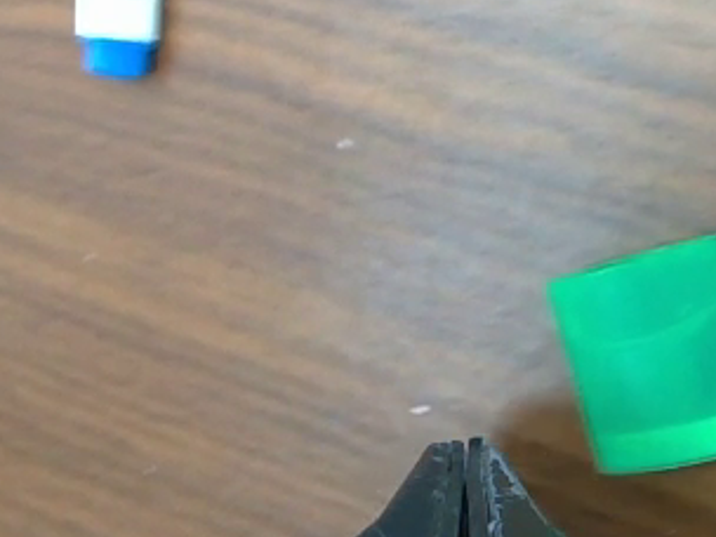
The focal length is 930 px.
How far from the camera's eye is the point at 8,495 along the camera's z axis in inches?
8.72

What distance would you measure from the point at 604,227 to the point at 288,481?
8.0 cm

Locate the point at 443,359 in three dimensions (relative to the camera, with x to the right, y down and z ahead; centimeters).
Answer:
(1.5, 1.6, 16.0)

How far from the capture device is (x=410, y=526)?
0.10 m

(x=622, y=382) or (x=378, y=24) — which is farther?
(x=378, y=24)

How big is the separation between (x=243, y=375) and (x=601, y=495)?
0.07m

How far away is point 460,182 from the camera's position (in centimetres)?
15.5

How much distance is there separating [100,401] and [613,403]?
116mm

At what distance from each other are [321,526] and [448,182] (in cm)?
7.1

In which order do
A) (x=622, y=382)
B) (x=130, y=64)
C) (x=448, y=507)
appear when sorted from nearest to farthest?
(x=448, y=507) → (x=622, y=382) → (x=130, y=64)

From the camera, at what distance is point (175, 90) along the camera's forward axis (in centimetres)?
18.3

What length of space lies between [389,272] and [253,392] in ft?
0.13

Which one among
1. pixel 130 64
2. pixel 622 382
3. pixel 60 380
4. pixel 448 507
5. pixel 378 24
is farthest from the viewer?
pixel 60 380

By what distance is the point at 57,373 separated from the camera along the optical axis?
0.682 ft

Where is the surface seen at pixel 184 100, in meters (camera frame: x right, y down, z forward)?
(-0.032, -0.031, 0.181)

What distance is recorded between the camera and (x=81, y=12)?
0.579 ft

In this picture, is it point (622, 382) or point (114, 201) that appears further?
point (114, 201)

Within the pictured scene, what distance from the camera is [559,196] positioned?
0.480 feet

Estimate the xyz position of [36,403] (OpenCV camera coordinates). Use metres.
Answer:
(-0.071, 0.030, 0.213)

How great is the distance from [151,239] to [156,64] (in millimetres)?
33

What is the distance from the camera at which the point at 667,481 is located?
5.58 inches

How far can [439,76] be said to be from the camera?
0.508ft

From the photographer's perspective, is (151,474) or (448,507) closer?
(448,507)
